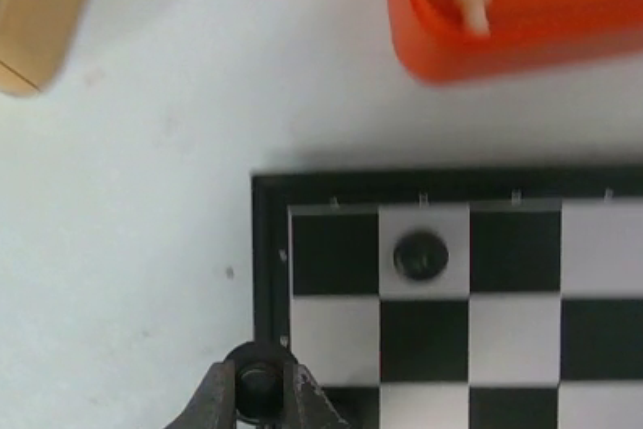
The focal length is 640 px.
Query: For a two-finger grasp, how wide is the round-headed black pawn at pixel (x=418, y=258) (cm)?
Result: 2.1 centimeters
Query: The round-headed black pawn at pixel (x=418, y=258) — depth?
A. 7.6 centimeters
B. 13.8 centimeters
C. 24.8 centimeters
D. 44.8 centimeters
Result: C
